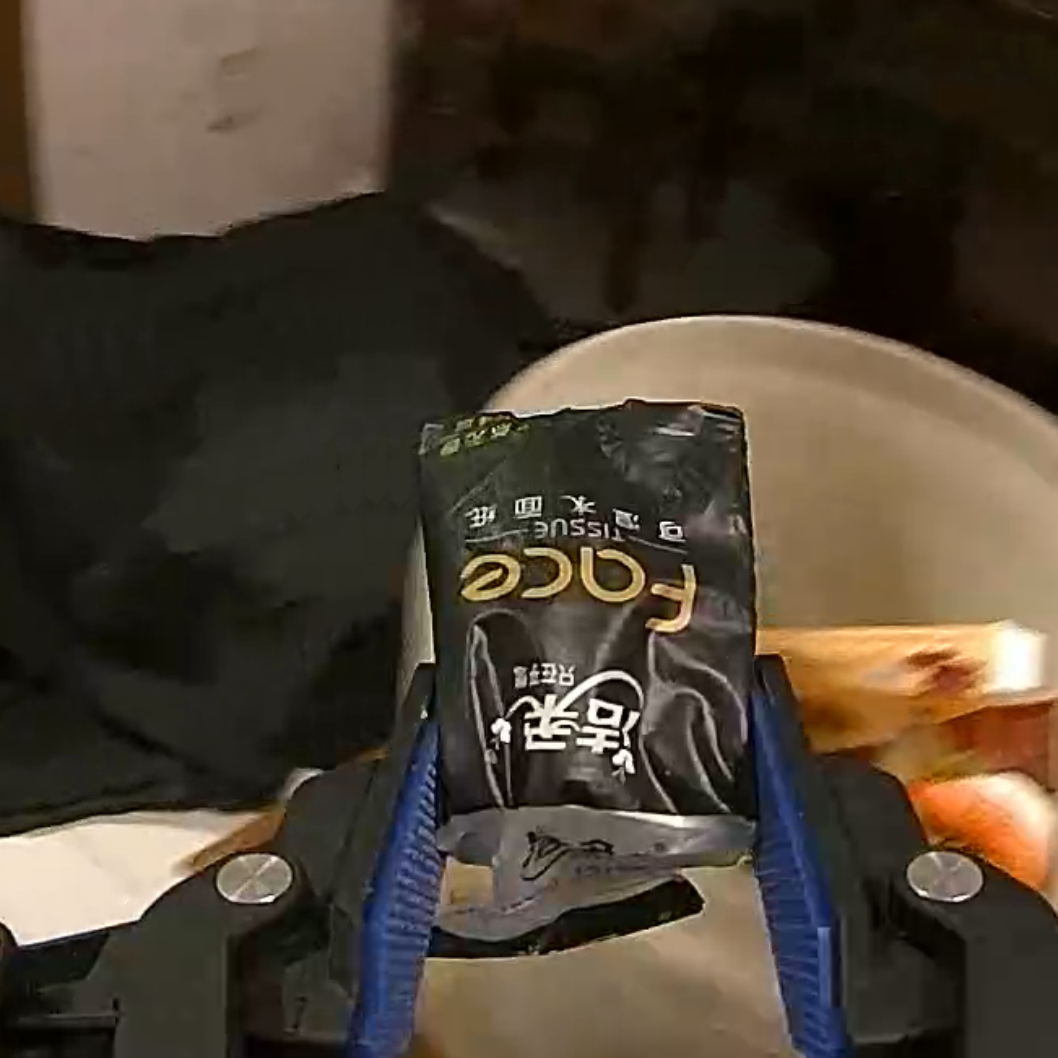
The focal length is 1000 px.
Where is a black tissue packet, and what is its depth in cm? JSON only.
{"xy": [582, 538], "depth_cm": 11.7}
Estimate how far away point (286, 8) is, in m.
1.168
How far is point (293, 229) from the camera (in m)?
1.143
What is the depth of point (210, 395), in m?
0.911
